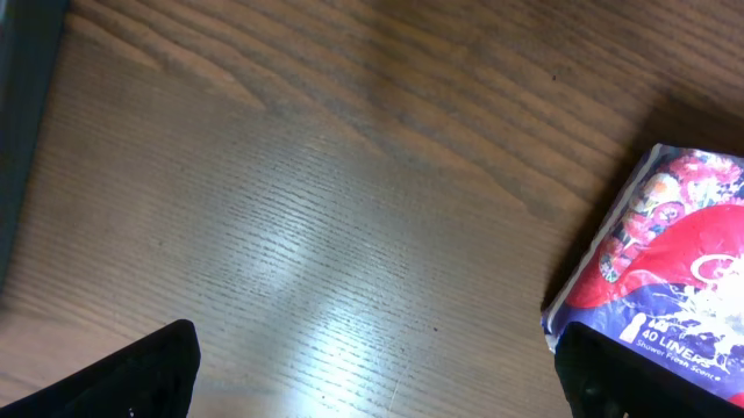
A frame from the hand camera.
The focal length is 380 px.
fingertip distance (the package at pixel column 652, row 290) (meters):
0.152
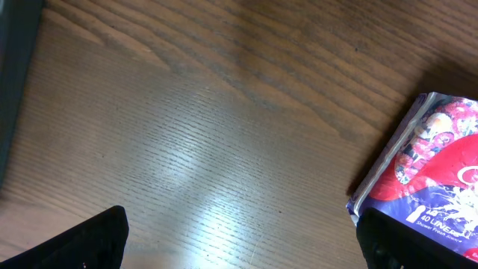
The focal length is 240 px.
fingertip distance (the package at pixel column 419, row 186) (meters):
0.155
